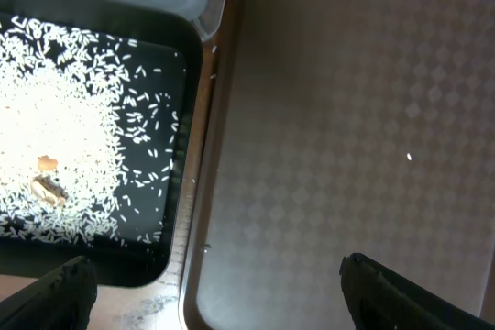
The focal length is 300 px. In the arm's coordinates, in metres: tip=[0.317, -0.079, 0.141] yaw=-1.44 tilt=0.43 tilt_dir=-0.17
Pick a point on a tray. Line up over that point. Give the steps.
Tray: pixel (129, 259)
Going straight down, the gripper lands at: (190, 199)
Offset right in the picture ≈ -0.049 m
Offset up in the picture ≈ -0.048 m
Picture right, in the arm's axes = (cos(yaw), sin(yaw)) = (cos(-1.44), sin(-1.44)) = (0.130, -0.991)
Picture up, in the arm's axes = (-sin(yaw), cos(yaw)) = (0.991, 0.130)
Move = offset right × picture right + offset up × picture up = -0.049 × (0.130, -0.991) + (-0.048) × (0.991, 0.130) = (-0.054, 0.042) m
Goal = tip + move = (0.317, -0.079) + (-0.054, 0.042) = (0.263, -0.037) m
Distance to move = √((-0.054)² + 0.042²) = 0.068 m
Lined up to begin with (within 0.02 m)? 0.068 ≥ 0.02, so no
